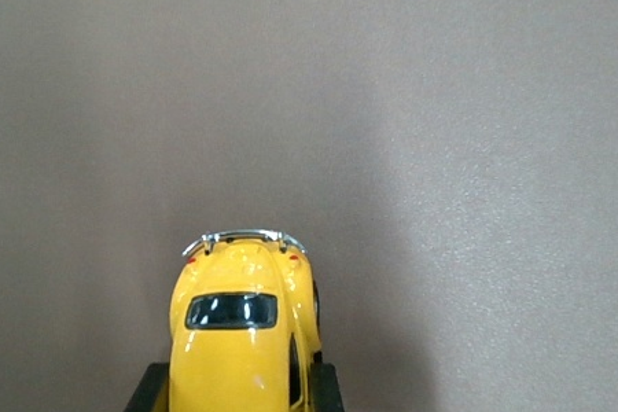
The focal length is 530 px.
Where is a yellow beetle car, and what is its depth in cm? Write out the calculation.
Pixel: (243, 315)
Endpoints: (170, 372), (309, 372)
Apparent size = 309 - 170 = 139 px
Real size ≈ 3.8 cm
Depth = focal length · real size / apparent size = 530 · 3.8 / 139 = 14.5 cm
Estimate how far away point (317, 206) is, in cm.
17.8
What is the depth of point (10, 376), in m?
0.19
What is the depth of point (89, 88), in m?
0.20
